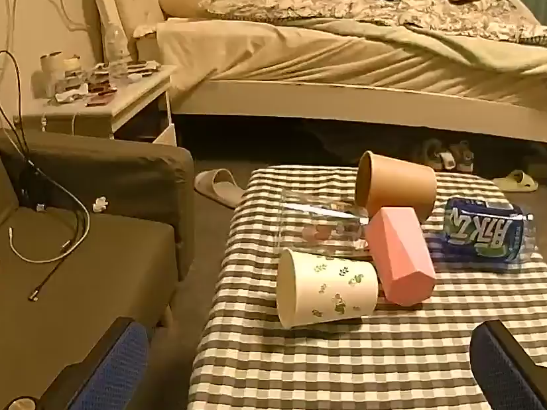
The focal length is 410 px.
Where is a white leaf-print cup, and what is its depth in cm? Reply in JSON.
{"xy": [326, 288], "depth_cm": 34.1}
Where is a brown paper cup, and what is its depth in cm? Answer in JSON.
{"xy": [395, 184], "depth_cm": 47.3}
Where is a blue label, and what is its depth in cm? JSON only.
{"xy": [485, 231], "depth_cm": 42.9}
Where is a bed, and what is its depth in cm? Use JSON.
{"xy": [369, 52], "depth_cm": 138.5}
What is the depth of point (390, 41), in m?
1.372
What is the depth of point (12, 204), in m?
0.834
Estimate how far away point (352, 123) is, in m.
1.771
